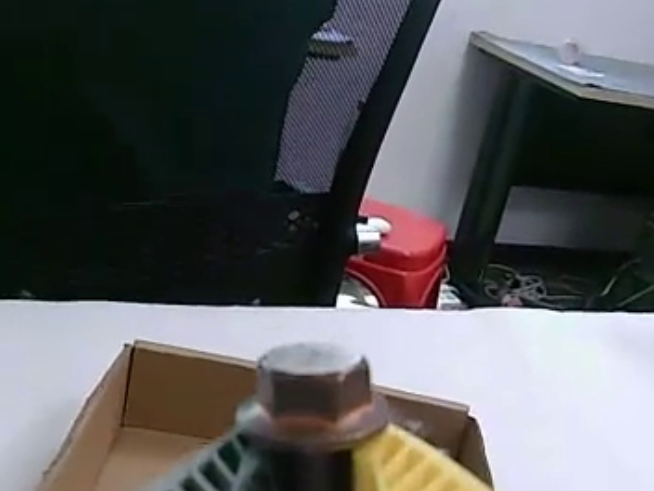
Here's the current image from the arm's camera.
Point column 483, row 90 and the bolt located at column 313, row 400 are 213.4 centimeters apart.
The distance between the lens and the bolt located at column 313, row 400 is 11.3 centimeters.
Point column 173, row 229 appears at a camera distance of 78.3 centimeters.
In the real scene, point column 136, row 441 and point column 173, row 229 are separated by 41.9 centimeters, point to point.
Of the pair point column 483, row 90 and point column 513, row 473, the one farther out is point column 483, row 90.
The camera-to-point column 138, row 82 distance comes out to 70.7 centimeters.
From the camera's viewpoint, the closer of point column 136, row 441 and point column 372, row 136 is point column 136, row 441.
